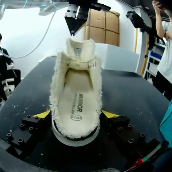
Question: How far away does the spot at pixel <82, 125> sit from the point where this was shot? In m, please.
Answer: I'd say 0.094 m.

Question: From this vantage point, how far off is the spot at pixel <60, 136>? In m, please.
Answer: 0.076 m, roughly.

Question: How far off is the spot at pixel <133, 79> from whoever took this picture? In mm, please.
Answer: Roughly 356 mm from the viewpoint.

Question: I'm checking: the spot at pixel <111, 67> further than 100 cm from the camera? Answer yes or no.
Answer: No.

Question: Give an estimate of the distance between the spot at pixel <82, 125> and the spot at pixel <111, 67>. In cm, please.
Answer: Roughly 38.7 cm.

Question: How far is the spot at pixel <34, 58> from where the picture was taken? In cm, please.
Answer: The camera is 127.9 cm from the spot at pixel <34, 58>.

